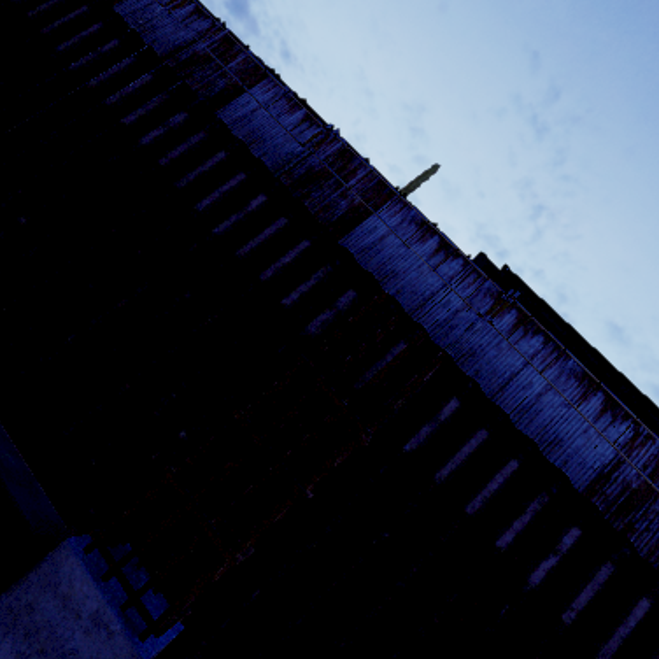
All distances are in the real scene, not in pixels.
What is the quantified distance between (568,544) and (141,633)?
18.9ft

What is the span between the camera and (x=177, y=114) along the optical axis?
8.68 meters

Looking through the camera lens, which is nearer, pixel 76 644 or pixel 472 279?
pixel 76 644

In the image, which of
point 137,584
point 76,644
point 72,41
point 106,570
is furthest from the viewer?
point 72,41

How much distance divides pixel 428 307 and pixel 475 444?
3562mm

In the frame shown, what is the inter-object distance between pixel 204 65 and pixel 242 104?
4.57 feet

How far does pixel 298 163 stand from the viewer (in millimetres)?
11158

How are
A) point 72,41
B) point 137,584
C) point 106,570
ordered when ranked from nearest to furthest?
point 106,570, point 137,584, point 72,41

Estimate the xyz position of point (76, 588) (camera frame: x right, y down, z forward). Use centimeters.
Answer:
(-106, 106, 259)

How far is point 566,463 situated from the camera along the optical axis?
9.55m

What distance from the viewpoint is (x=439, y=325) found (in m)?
10.2

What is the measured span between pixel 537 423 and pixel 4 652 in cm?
868

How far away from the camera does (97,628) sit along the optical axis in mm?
2548

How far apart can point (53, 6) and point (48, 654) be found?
34.2ft

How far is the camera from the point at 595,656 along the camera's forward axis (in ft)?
21.8

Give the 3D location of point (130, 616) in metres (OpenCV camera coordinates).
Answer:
(-0.86, 1.21, 2.67)

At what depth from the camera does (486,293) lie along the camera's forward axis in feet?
33.9

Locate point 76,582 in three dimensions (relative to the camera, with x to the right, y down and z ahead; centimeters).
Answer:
(-107, 104, 259)

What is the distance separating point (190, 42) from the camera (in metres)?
12.0

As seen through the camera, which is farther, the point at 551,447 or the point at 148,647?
the point at 551,447

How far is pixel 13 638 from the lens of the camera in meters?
2.55

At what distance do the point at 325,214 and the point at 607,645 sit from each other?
25.6ft

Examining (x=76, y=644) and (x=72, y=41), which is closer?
(x=76, y=644)
